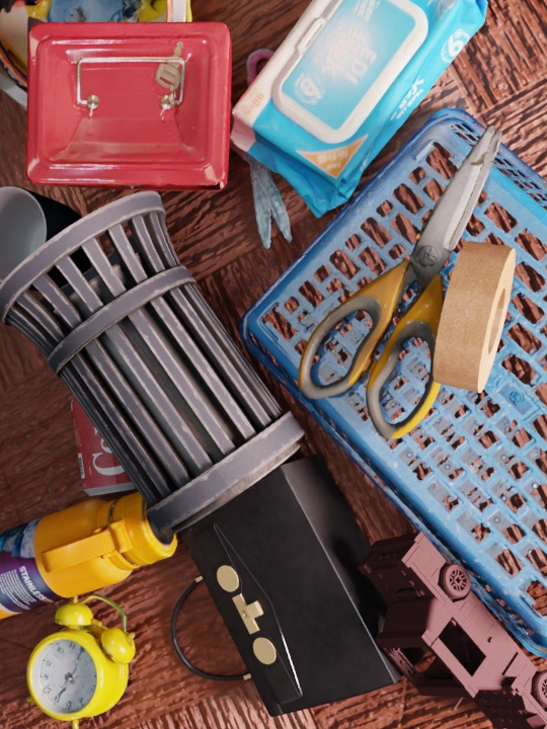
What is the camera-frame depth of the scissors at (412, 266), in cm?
65.0
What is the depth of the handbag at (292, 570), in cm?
76.7
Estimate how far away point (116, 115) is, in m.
0.678
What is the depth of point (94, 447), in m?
0.799
